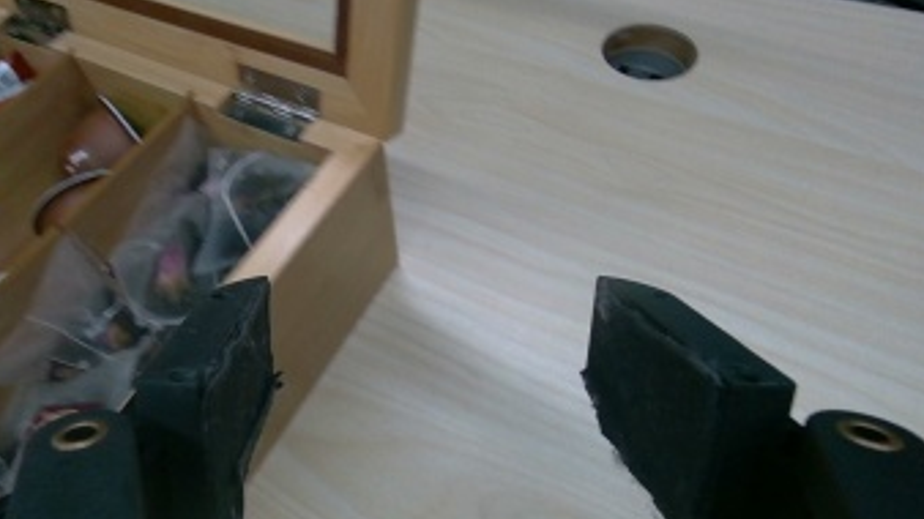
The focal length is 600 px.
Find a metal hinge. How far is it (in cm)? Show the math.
Location: (272, 105)
Opposite edges: (265, 130), (283, 79)
Size in pixels = √((283 - 265)² + (130 - 79)²) = 54 px
True size ≈ 2.0 cm
Distance = focal length · true size / size in pixels = 600 · 2.0 / 54 = 22.2 cm
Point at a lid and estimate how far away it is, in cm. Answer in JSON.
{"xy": [337, 50], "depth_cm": 19.7}
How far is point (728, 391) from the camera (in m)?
0.06
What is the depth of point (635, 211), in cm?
26.6
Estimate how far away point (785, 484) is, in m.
0.07
